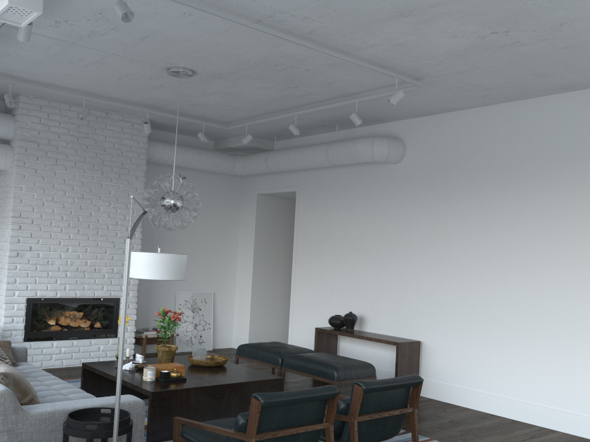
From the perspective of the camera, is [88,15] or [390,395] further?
[88,15]

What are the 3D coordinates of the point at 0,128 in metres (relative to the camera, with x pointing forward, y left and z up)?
(7.22, 3.41, 1.08)

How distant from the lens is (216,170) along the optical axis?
30.3 ft

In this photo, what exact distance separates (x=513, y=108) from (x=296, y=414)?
13.8 feet

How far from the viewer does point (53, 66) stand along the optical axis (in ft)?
20.0

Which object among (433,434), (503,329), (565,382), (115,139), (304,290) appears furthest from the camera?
(304,290)

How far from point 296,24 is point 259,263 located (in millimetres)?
5552

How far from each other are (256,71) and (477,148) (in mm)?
2566

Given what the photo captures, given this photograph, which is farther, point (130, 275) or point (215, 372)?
point (215, 372)

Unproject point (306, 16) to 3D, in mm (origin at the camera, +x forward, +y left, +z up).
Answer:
(4491, -83, 1474)

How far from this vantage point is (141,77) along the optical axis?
249 inches

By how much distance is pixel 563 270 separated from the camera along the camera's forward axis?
5918mm

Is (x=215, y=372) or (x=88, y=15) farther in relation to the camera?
(x=215, y=372)

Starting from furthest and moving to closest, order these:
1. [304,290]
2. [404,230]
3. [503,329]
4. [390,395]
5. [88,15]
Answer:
[304,290]
[404,230]
[503,329]
[88,15]
[390,395]

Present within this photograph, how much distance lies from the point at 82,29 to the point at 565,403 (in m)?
5.38

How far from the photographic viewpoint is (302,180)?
8911mm

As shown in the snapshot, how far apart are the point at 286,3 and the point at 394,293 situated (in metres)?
4.16

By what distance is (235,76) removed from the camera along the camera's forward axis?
611cm

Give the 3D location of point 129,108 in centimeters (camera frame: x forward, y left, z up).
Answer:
(738, 196, 134)

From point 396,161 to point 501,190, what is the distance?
1439 mm

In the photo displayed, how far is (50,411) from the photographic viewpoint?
141 inches

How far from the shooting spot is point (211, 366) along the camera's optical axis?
5.87m

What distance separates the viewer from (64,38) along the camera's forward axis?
5.24m
